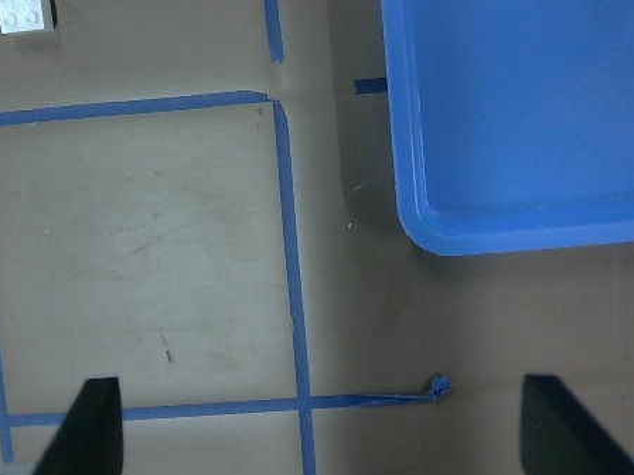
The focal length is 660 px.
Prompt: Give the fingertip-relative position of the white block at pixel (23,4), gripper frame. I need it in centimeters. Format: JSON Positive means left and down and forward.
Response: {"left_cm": 19.4, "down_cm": -12.4, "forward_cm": 32.3}

